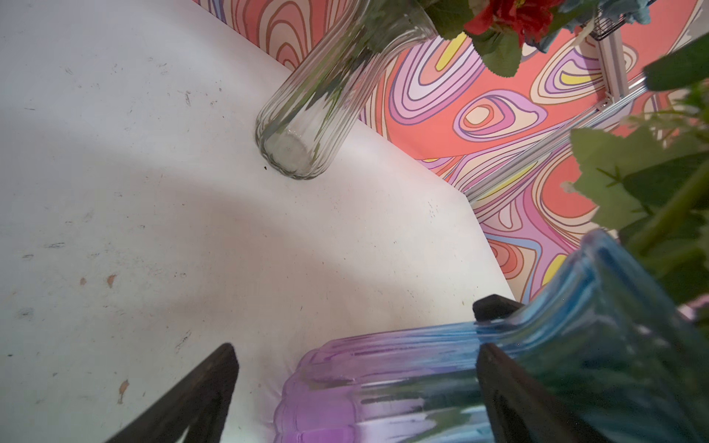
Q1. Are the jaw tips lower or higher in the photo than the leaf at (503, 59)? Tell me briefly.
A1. The jaw tips are lower in the photo.

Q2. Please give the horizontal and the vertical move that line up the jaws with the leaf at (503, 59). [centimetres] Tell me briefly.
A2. I'd say 15 cm to the right and 11 cm up.

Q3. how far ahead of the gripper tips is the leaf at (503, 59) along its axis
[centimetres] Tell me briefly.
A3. The leaf at (503, 59): 22 cm.

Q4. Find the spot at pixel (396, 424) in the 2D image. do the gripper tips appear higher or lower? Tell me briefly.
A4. The gripper tips are higher in the 2D image.

